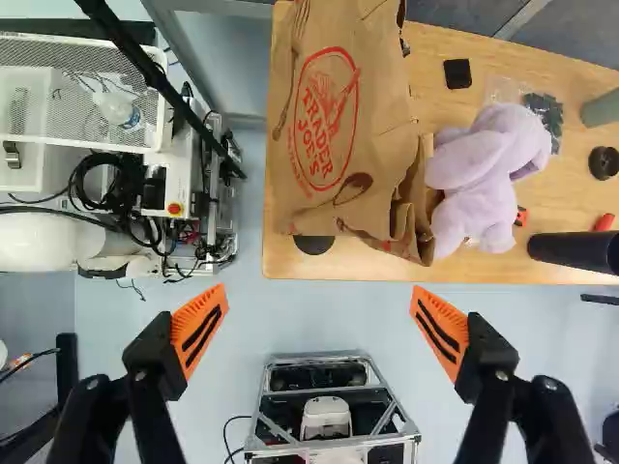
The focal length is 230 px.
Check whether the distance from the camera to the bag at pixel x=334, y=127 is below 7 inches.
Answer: No
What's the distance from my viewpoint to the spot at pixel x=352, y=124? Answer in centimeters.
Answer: The spot at pixel x=352, y=124 sits about 27.2 centimeters away.
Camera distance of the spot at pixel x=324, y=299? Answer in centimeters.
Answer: It's about 124.0 centimeters away.
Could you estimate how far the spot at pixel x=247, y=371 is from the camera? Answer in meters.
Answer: That's 1.208 meters.
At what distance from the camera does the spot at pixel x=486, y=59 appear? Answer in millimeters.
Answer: Estimated at 550 millimeters.
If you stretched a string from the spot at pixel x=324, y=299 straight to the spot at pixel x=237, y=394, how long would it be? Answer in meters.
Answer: I get 0.676 meters.
